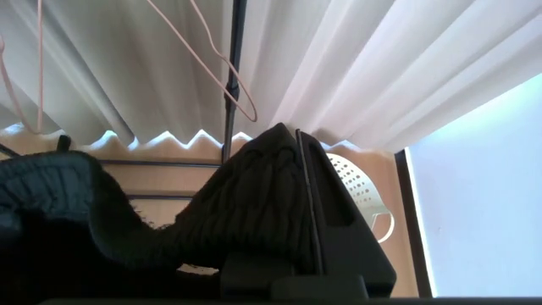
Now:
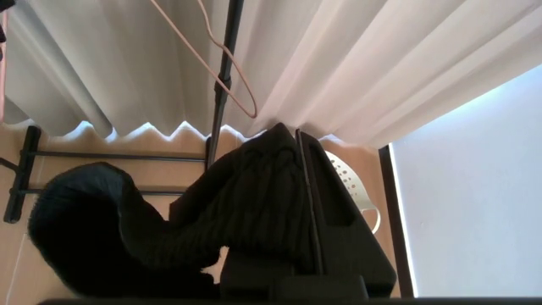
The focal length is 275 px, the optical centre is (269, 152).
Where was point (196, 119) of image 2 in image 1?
[211, 127]
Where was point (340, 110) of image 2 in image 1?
[352, 115]
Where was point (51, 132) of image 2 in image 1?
[79, 141]
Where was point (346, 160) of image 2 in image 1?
[360, 165]
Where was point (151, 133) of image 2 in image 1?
[170, 141]
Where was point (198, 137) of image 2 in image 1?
[214, 145]
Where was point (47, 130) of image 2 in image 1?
[76, 140]
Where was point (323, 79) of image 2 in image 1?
[332, 85]
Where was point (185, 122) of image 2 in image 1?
[201, 130]
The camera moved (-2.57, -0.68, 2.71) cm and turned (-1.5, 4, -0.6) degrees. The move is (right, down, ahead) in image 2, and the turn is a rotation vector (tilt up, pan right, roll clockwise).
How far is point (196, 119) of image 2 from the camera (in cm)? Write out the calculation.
Same point in image 1: (211, 127)
Lens distortion: small
Corrected for the turn = (211, 127) rotated by (1.5, -4, 0.6) degrees = (191, 118)
Disparity in x = 191 − 196 = -5 px, too small to triangulate
Depth by eye ≈ 119.1 cm
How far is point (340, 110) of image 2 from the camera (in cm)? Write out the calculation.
Same point in image 1: (352, 115)
Lens distortion: small
Corrected for the turn = (352, 115) rotated by (1.5, -4, 0.6) degrees = (332, 109)
Disparity in x = 332 − 340 = -8 px, too small to triangulate
Depth by eye ≈ 112.5 cm
